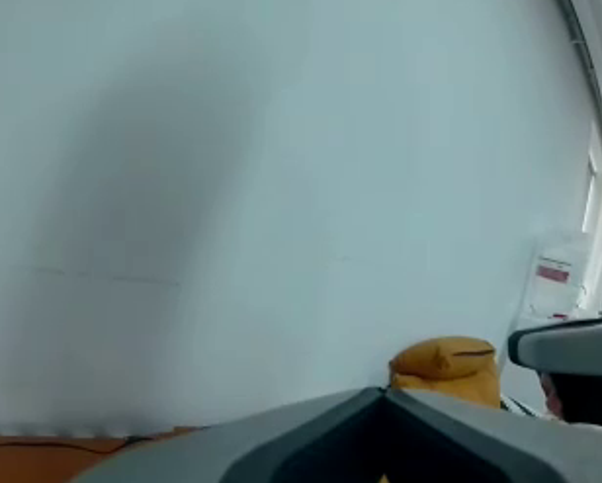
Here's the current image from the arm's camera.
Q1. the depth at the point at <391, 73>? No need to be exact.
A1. 61 cm

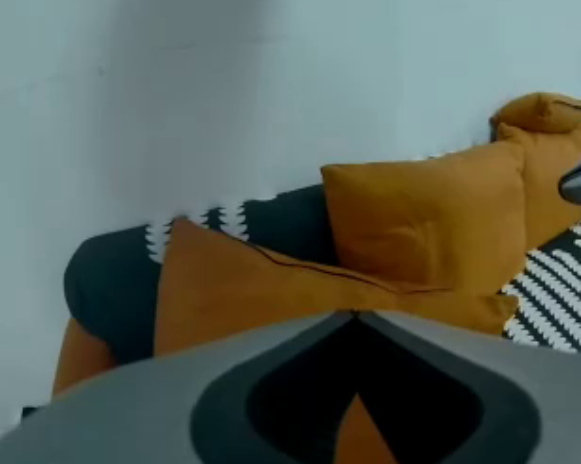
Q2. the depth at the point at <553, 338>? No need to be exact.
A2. 47 cm

